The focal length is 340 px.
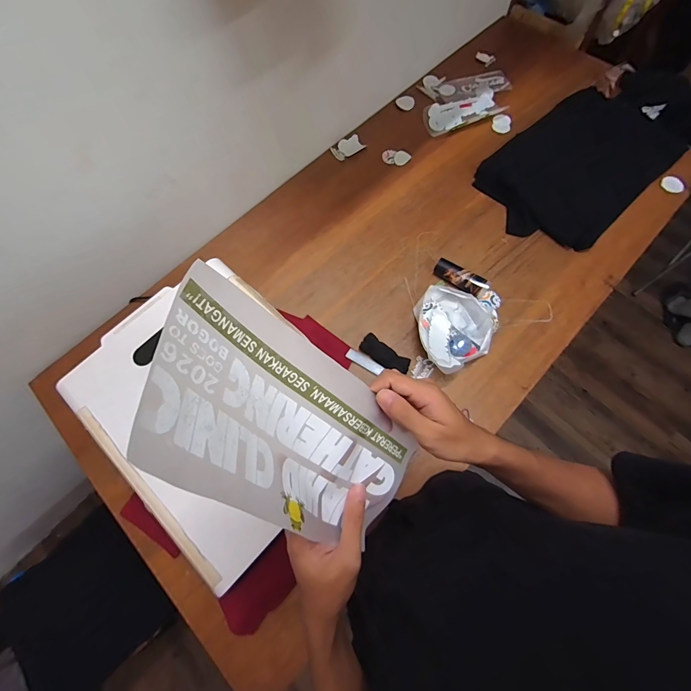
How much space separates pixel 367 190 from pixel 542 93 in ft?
2.31

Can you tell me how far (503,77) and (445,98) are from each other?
20.7cm

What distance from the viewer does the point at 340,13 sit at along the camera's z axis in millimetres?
859

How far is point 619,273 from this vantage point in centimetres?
89.5

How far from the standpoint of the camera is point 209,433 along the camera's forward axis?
0.19 metres

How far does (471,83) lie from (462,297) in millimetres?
849

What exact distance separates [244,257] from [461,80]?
97.4 centimetres

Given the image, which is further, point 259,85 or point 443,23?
point 443,23

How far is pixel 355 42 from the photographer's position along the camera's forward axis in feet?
3.05

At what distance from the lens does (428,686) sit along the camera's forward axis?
35.6 centimetres

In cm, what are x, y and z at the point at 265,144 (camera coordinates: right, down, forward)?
(-23.4, -58.8, 98.4)

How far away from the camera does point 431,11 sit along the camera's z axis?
1.04 metres

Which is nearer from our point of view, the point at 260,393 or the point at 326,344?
the point at 260,393

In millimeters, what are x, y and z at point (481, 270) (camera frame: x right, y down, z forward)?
(367, -204, 911)

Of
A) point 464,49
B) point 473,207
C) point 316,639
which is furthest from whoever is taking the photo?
point 464,49

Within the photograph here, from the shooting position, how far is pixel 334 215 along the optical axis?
986 millimetres

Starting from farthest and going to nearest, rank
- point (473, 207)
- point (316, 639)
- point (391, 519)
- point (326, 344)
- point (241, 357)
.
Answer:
point (473, 207) > point (326, 344) > point (391, 519) > point (316, 639) > point (241, 357)

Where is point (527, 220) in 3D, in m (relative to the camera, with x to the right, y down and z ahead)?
(0.522, -0.357, 0.965)

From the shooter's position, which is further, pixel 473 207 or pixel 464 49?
pixel 464 49

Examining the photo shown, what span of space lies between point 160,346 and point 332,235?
33.50 inches

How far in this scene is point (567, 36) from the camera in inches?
47.15

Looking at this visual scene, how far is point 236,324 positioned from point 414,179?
97.7 centimetres

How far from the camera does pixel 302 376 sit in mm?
282
